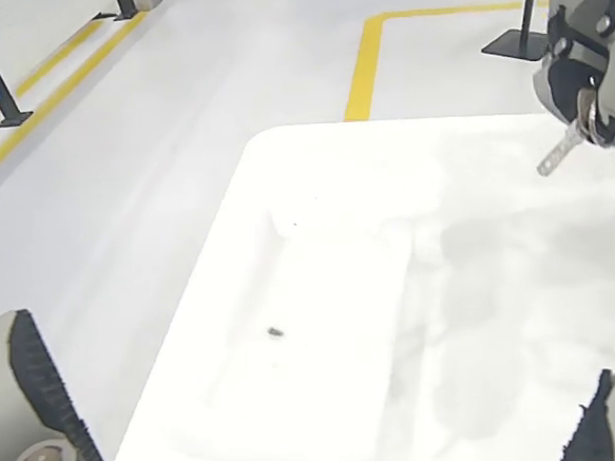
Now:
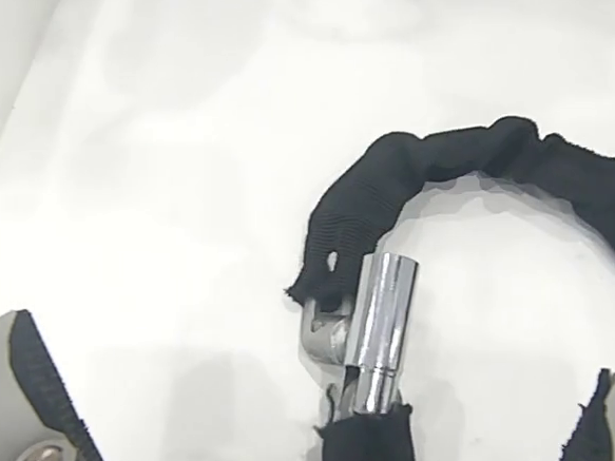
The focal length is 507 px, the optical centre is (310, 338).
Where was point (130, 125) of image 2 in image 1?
[453, 447]
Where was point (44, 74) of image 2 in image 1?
[397, 411]
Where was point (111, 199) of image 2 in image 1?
out of view
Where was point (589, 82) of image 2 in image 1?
out of view
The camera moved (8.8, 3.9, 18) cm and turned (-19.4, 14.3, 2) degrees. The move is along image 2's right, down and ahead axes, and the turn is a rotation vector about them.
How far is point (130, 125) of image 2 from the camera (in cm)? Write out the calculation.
Same point in image 1: (453, 447)
Lens distortion: small
Without the rotation = (453, 447) rotated by (19.4, -14.3, -2) degrees = (321, 269)
Disparity in x = 321 - 130 = 191 px
Pixels from centre = 321 - 310 = 11 px
Depth = (focal length * move right - pixels from centre * move ahead) / disparity = (507 * 8.8 - 11 * 18) / 191 = (4461.6 - 198) / 191 = 4263.6 / 191 = 22.3 cm
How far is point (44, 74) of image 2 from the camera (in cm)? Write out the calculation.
Same point in image 1: (397, 411)
Lens distortion: too large to triangulate
Depth ≈ 22.3 cm
